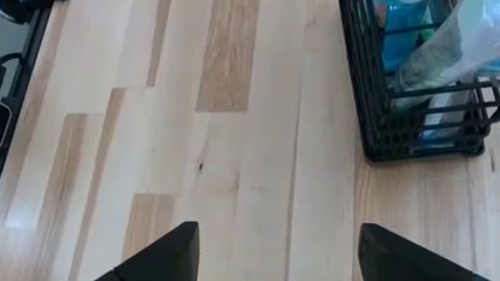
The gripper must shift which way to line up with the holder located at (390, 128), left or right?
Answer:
Right
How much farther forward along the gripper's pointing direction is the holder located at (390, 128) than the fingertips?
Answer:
14.1 cm
